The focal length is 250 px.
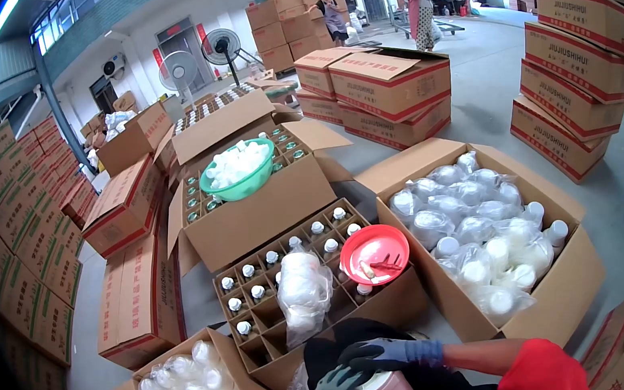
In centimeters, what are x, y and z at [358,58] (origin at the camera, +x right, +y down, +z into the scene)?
(30.3, -95.0, 150.6)

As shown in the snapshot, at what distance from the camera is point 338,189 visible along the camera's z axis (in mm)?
1514

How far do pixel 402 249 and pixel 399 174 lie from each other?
335mm

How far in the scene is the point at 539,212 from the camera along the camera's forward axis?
61.8cm

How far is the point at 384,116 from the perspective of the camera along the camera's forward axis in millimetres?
1368

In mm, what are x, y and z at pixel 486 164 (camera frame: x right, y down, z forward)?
(812, -139, 940)

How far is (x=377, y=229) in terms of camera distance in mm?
848

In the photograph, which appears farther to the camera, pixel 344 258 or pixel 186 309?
pixel 186 309

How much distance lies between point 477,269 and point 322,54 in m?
2.100

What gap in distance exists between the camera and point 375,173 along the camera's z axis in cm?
109.9

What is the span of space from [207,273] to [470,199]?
4.315 feet

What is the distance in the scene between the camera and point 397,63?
47.04 inches

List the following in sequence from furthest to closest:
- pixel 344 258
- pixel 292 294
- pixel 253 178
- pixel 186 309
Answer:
pixel 186 309, pixel 253 178, pixel 344 258, pixel 292 294

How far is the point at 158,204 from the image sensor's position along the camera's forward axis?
5.294 ft

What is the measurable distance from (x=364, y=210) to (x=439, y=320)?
64.6 cm

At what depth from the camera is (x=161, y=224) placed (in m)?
1.526

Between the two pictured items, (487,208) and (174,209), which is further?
(174,209)

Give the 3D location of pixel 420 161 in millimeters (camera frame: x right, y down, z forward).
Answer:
(478, -148, 1005)

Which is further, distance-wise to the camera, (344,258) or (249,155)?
(249,155)

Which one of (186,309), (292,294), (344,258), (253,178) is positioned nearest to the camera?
(292,294)

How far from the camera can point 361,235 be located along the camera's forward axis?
2.825 feet

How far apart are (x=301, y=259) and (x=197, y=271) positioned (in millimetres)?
781

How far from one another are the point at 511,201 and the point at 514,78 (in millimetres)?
2415
